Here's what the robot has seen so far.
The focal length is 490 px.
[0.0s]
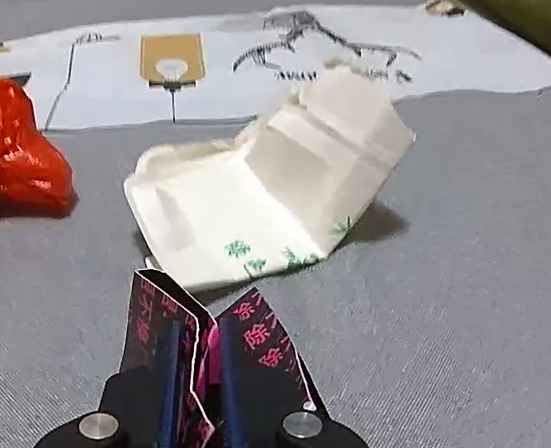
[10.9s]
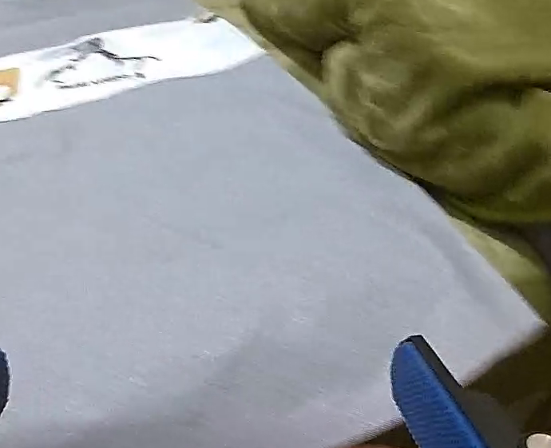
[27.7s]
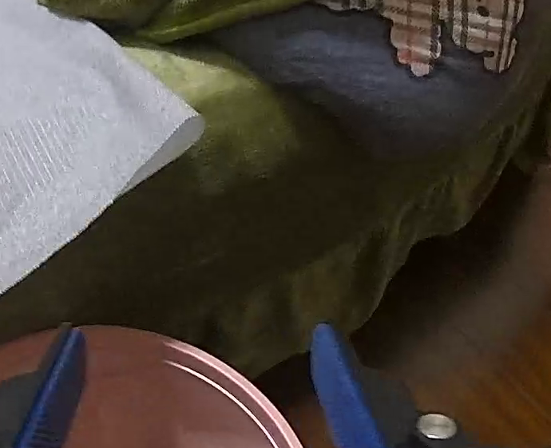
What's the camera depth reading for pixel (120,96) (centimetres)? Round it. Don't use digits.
Twenty-four centimetres
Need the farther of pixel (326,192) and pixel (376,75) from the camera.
Pixel (326,192)
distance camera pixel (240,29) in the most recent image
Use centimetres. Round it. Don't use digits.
Twenty-seven centimetres
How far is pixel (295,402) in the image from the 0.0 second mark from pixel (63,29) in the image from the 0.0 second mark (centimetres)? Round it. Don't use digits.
Sixty-two centimetres
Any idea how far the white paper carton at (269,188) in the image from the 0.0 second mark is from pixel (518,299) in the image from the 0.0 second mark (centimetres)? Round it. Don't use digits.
Fourteen centimetres
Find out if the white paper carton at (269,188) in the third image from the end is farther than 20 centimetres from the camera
Yes
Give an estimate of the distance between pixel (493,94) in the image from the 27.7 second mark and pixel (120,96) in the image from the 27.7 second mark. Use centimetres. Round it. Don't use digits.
Twenty-three centimetres
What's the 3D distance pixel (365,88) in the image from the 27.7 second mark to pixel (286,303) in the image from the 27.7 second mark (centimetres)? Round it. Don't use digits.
Twenty-two centimetres
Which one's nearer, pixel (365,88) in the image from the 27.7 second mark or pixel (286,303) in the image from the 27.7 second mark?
Pixel (365,88) in the image from the 27.7 second mark
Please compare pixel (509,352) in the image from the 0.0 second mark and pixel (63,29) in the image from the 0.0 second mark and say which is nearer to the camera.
Pixel (509,352) in the image from the 0.0 second mark
